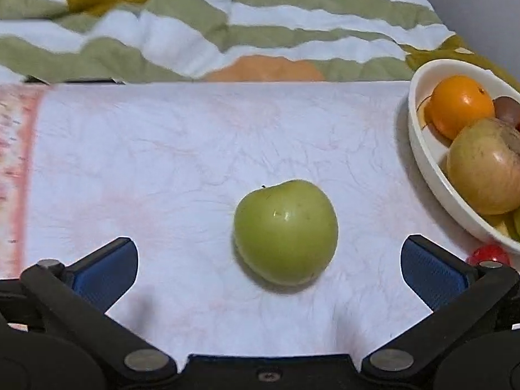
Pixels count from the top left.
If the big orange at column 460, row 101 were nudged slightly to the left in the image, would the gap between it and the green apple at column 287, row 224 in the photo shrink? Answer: yes
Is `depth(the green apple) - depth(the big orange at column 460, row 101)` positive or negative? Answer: negative
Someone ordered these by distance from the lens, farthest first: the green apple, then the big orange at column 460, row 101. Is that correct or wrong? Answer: wrong
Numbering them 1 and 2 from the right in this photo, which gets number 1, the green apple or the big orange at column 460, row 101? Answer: the big orange
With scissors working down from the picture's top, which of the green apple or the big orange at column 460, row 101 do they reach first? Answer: the big orange
